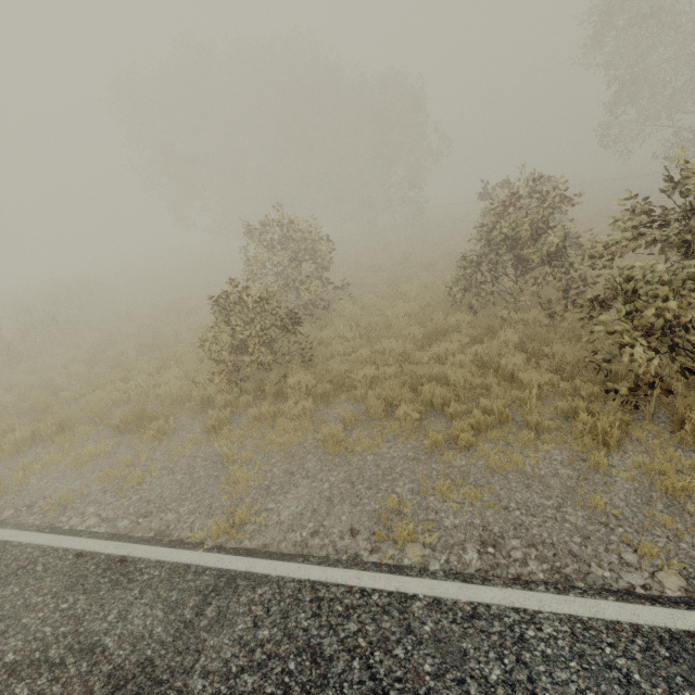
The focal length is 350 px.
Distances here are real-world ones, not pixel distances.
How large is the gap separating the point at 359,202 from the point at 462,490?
28.3m

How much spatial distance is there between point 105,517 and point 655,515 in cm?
712

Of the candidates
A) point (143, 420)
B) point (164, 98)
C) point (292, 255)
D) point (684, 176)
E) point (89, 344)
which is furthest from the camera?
point (164, 98)

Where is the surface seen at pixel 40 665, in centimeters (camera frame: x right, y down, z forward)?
(-288, 298, 327)

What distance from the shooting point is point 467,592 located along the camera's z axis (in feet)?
10.8

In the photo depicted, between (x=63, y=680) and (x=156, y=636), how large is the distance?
2.55ft

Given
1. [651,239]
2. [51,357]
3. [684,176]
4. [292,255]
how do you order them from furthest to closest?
[51,357] > [292,255] > [651,239] > [684,176]

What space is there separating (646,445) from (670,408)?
1152 mm

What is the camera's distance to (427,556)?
12.5 feet

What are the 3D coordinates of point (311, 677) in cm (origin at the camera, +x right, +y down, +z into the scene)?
(-30, 271, 285)

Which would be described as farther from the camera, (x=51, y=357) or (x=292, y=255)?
(x=51, y=357)

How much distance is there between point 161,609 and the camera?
3.58m

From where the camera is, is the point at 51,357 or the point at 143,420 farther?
the point at 51,357

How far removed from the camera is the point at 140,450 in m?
6.62

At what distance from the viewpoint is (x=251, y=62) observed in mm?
28562

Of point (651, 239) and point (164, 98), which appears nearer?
point (651, 239)

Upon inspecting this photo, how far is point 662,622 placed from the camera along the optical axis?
9.31 feet

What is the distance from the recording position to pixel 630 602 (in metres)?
3.02

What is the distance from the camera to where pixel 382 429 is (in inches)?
235
